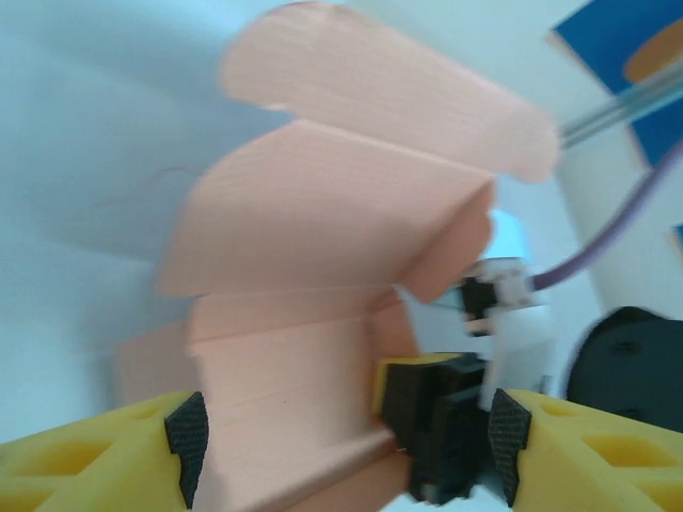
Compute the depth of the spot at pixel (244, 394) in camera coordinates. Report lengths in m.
0.236

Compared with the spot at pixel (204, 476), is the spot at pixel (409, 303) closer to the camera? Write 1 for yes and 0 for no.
0

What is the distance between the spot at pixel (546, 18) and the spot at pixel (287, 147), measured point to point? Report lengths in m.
0.577

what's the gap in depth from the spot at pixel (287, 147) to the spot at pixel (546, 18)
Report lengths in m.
0.409

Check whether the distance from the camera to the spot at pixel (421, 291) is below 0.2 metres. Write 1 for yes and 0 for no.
0

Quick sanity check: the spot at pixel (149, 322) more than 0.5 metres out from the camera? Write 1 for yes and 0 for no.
0

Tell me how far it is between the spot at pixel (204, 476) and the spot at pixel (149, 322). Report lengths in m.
0.082

